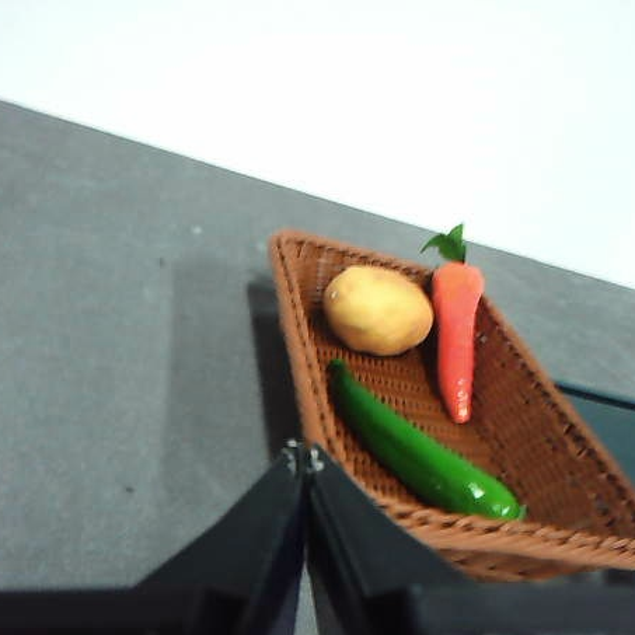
the pepper at (x=424, y=450) camera depth: 360 mm
EE-frame delta to the wicker basket at (x=575, y=540): 129 mm to the right, 127 mm down, 139 mm forward
left/right shift for the pepper at (x=424, y=450): 67 mm to the right
